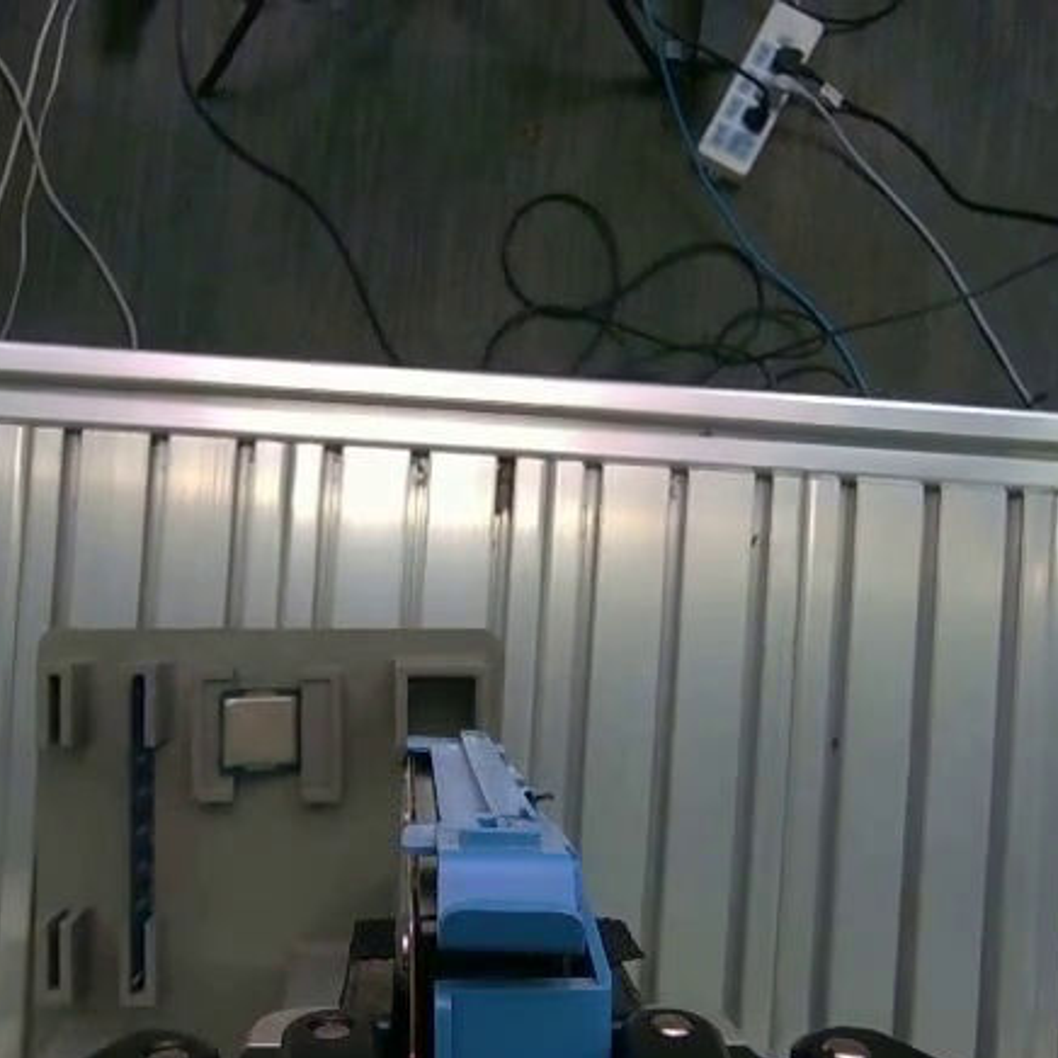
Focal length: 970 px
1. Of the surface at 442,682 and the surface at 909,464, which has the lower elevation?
the surface at 909,464
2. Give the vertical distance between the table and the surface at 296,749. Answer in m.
roughly 0.016 meters
